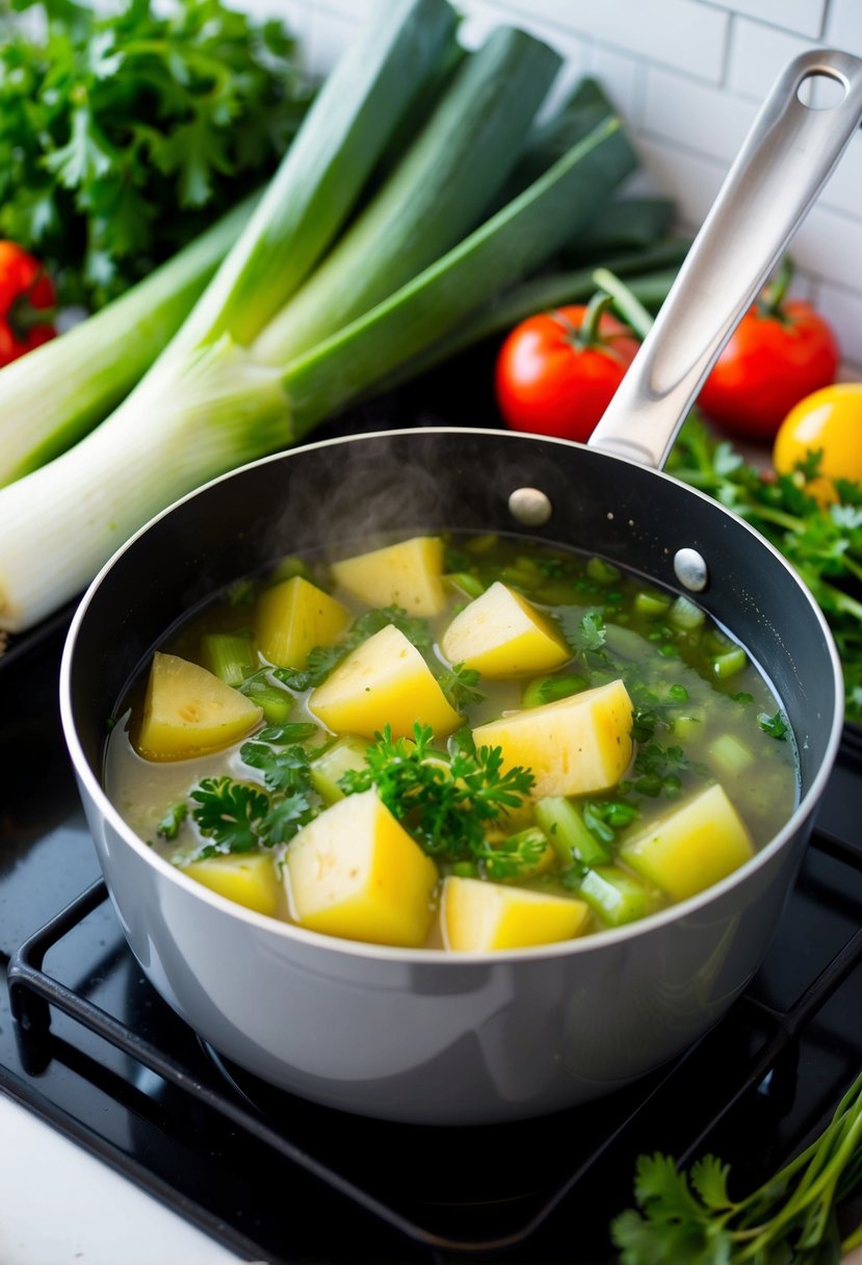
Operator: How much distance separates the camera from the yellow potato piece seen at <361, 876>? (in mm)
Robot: 491 mm
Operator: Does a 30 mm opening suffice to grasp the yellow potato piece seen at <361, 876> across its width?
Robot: No
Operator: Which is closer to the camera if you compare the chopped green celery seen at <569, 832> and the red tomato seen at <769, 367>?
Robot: The chopped green celery
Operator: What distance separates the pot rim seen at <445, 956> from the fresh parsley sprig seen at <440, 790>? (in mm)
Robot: 80 mm
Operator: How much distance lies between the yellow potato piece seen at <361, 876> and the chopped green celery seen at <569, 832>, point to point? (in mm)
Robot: 72 mm
